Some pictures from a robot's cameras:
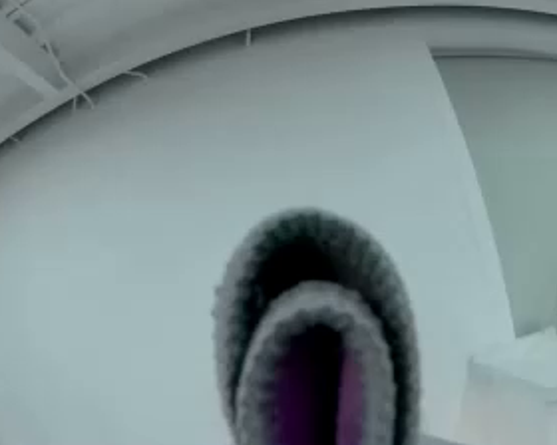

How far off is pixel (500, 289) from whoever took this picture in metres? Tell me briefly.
I'd estimate 1.07m.

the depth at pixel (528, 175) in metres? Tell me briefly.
1.30m or so.

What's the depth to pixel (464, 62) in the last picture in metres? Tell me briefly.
1.61m or so.

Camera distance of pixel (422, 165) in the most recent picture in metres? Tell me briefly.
It's about 1.30m away.

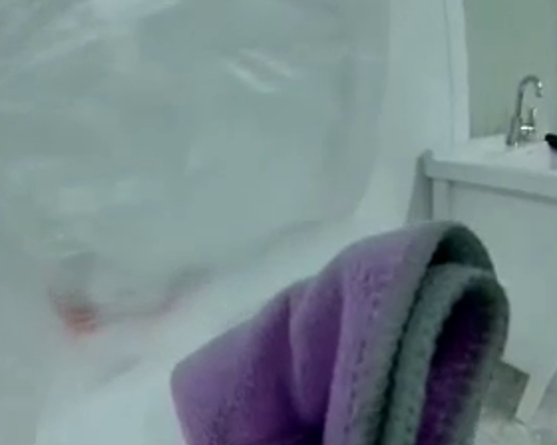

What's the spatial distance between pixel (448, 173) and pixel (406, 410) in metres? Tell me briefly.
About 0.80m.

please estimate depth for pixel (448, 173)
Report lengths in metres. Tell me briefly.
0.71m from the camera.

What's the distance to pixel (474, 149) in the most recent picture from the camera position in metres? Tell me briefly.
Approximately 0.79m.

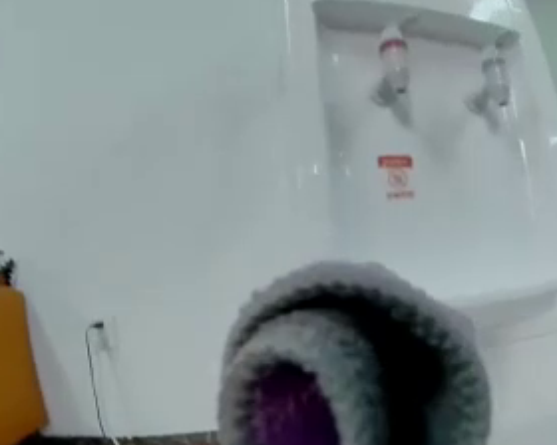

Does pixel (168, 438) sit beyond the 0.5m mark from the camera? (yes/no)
Yes.

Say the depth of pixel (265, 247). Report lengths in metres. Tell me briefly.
I'd say 0.75m.

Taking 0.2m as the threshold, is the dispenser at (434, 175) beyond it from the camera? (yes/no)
Yes.

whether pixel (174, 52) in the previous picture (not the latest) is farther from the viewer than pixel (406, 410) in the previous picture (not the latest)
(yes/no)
Yes.

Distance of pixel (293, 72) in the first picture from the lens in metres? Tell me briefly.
Estimated at 1.58m.

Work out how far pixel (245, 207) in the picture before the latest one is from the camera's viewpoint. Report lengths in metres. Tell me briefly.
Depth: 0.62m.

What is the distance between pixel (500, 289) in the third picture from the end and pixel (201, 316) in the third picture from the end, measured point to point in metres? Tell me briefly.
roughly 1.37m

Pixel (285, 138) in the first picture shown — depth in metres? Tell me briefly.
About 1.48m from the camera.

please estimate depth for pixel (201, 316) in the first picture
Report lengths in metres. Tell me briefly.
I'd estimate 1.34m.

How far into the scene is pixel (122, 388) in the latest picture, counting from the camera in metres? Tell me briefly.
Approximately 0.70m.

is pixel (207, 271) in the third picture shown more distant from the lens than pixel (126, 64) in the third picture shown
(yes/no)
No.

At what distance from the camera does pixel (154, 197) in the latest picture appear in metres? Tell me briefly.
Maybe 0.78m.

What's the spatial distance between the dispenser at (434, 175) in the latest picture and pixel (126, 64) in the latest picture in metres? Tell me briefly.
My estimate is 0.95m.

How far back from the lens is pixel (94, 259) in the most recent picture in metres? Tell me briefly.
Around 0.76m.

